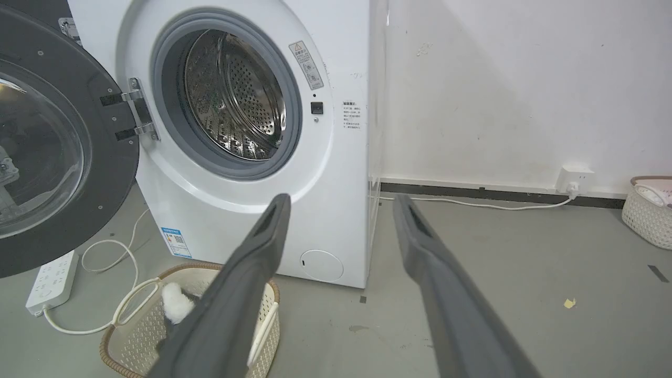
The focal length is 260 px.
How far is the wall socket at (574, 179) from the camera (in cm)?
84.7
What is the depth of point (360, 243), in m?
0.601
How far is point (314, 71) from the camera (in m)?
0.451
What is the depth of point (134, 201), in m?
1.175
